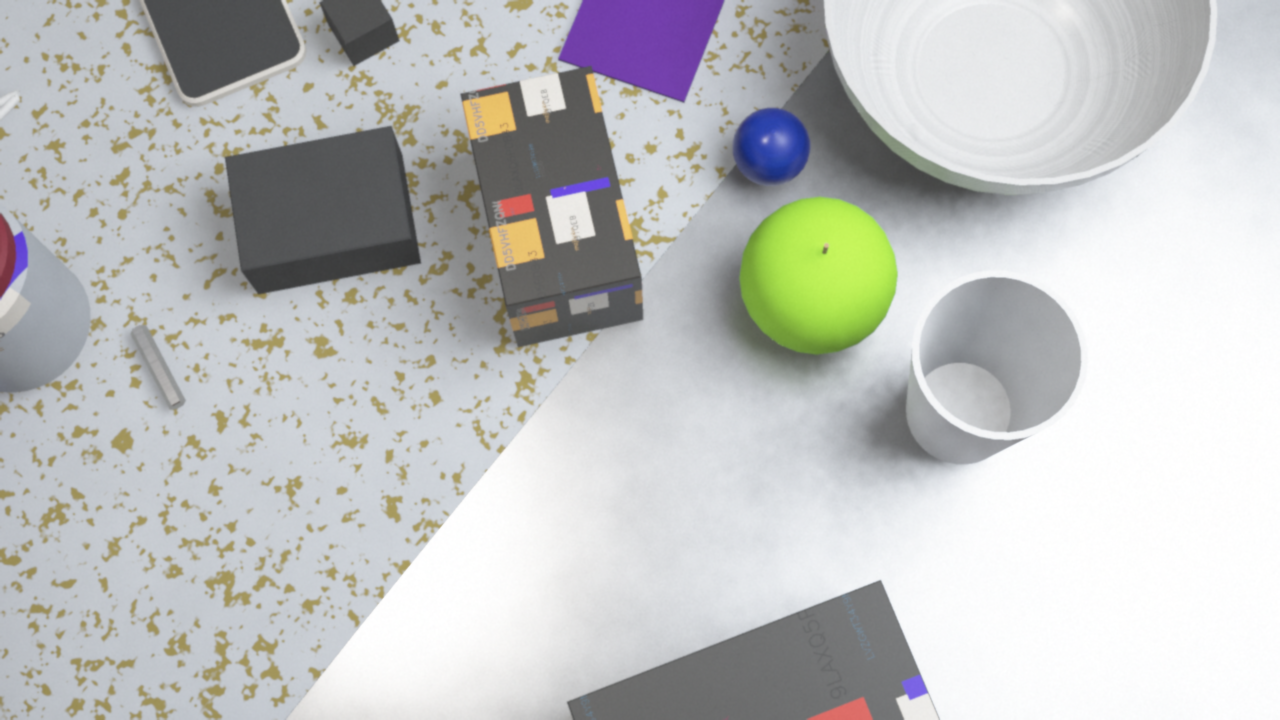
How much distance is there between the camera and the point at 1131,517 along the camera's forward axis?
0.869 meters

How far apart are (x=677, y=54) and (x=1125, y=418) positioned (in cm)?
30.3

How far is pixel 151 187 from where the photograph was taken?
3.022 ft

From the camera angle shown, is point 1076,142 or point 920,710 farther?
point 1076,142

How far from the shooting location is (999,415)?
0.880m

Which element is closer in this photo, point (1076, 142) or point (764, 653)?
point (764, 653)

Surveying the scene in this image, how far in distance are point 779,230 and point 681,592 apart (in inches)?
7.30

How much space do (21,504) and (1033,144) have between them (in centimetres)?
55.3

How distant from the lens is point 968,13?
3.083 ft

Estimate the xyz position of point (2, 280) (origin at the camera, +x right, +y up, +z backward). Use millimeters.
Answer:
(-290, 36, -790)

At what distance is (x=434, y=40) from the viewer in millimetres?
942

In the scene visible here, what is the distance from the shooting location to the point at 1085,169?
877mm

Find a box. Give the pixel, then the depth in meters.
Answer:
(554,206), 0.839 meters

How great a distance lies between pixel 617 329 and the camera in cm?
89.9

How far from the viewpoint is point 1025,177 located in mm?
891

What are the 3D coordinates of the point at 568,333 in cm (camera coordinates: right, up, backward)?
(-3.7, 1.4, -89.0)

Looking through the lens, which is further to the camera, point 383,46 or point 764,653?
point 383,46

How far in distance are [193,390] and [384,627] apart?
0.520 feet
